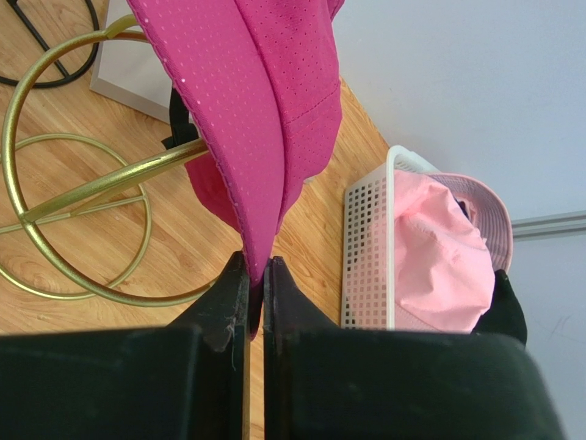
Give me the direct distance from the spot at (x=503, y=170) to the spot at (x=372, y=153). (Unit: centimetres) Reply in plain English.
23 cm

Estimate the extra distance from the camera to the spot at (x=561, y=192) compared with the magenta cap near (x=260, y=110). (Unit: centimetres) Reply in plain English.
59 cm, approximately.

Pick the farther one: the spot at (x=478, y=421) or the spot at (x=220, y=116). Reply in plain English.
The spot at (x=220, y=116) is farther.

How far does the camera sit from the spot at (x=503, y=170)? (Unit: centimetres) Reply in plain English.
71 cm or so.

camera to the spot at (x=99, y=205) distance pls
(Unit: centimetres) Reply in plain English.
Roughly 35 cm from the viewpoint.

